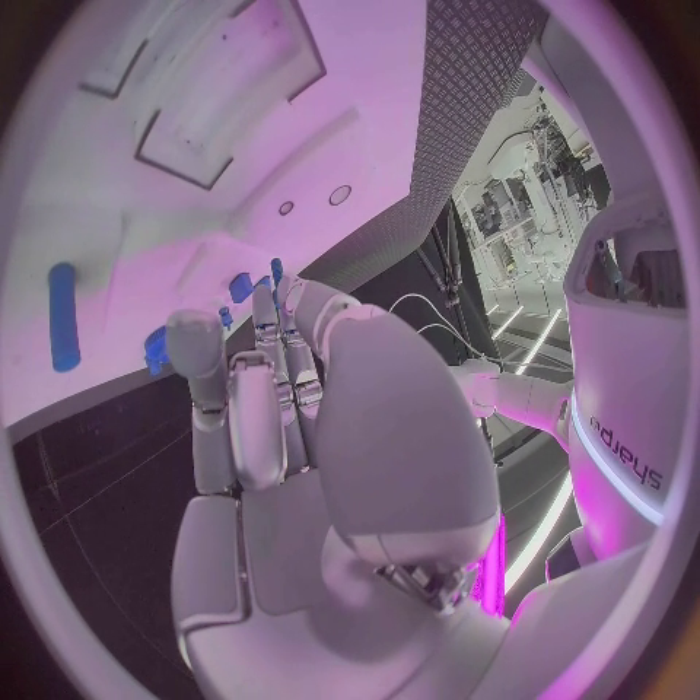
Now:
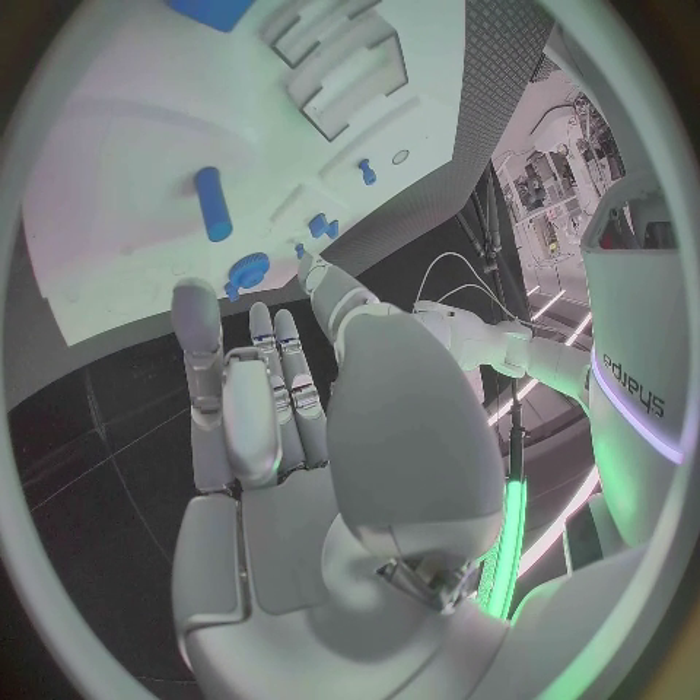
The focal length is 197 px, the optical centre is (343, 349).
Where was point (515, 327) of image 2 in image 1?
[482, 365]
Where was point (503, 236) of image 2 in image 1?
[464, 268]
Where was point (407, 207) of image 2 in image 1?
[359, 250]
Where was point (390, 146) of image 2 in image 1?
[321, 182]
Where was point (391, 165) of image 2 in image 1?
[328, 206]
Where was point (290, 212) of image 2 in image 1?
[201, 276]
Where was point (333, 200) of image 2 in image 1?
[256, 255]
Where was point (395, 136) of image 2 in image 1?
[327, 167]
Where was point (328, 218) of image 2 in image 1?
[254, 276]
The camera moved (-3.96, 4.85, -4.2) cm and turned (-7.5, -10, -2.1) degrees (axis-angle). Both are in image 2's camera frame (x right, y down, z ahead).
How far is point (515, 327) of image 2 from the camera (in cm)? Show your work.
In image 1: (482, 365)
Lens distortion: too large to triangulate
Estimated depth ~ 40.2 cm
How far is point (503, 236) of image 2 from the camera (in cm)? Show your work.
In image 1: (464, 268)
Lens distortion: too large to triangulate
Estimated depth ~ 98.6 cm
